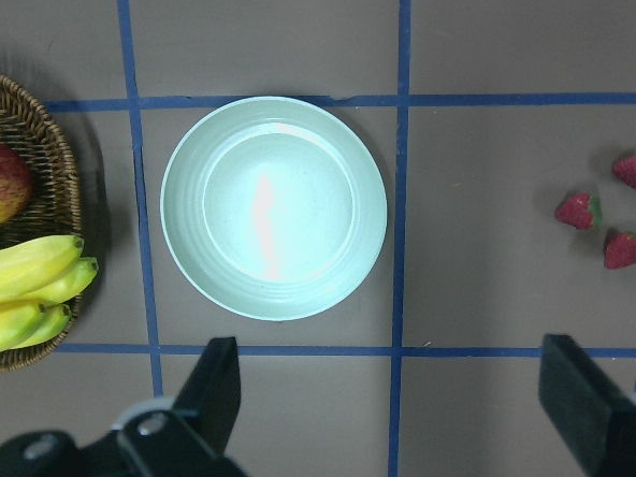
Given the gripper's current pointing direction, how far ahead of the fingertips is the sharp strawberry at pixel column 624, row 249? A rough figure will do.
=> Looks like 28 centimetres.
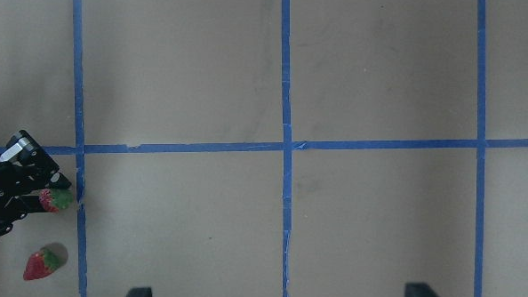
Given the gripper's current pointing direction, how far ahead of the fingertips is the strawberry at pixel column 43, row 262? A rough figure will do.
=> Looks like 29 centimetres.
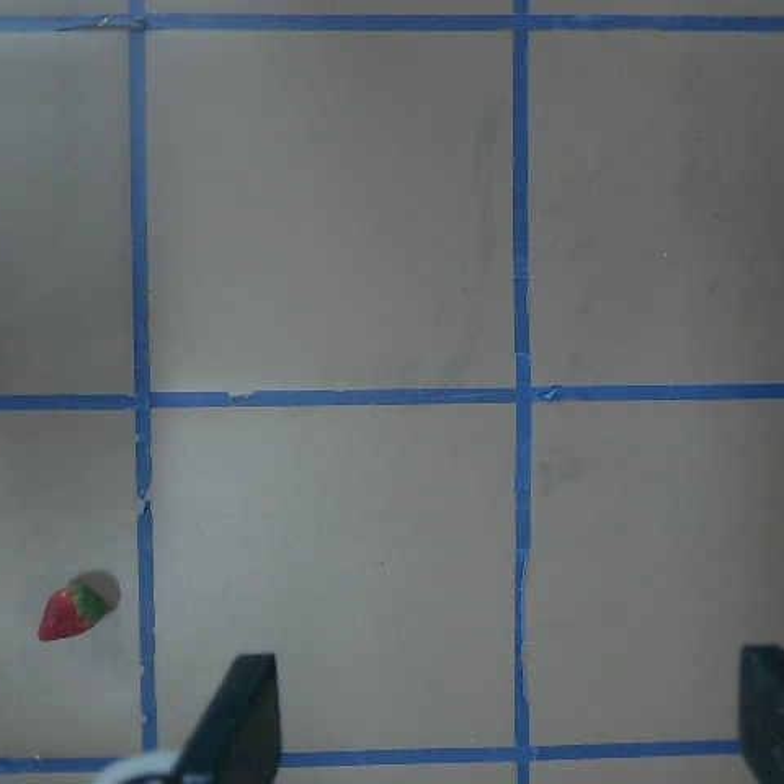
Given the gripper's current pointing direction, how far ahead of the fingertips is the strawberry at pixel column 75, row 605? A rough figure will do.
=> Looks like 30 centimetres.
